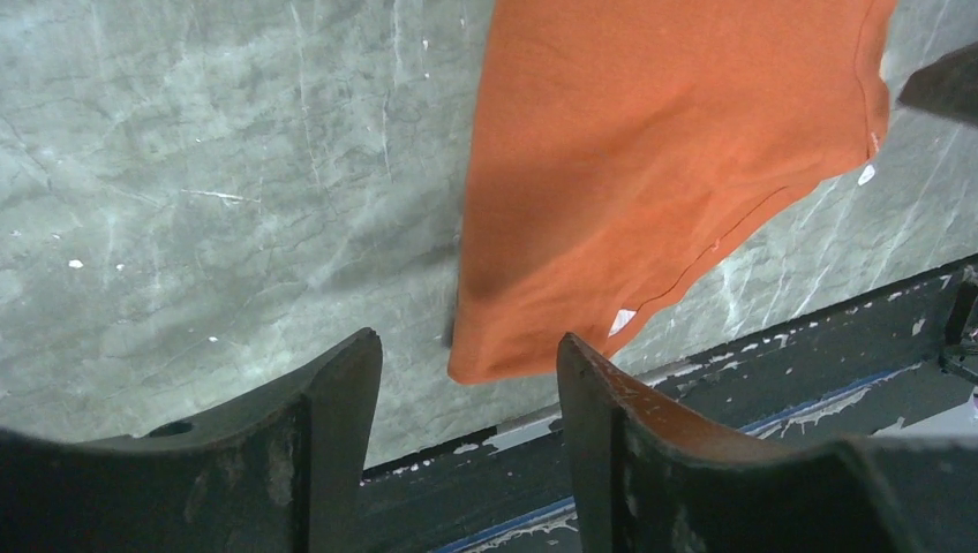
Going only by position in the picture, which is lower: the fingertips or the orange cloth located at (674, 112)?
the fingertips

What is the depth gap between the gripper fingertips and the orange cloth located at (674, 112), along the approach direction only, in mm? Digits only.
87

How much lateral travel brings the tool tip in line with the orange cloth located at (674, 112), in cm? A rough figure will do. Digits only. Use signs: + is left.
-8

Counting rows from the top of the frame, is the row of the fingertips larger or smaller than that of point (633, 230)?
larger

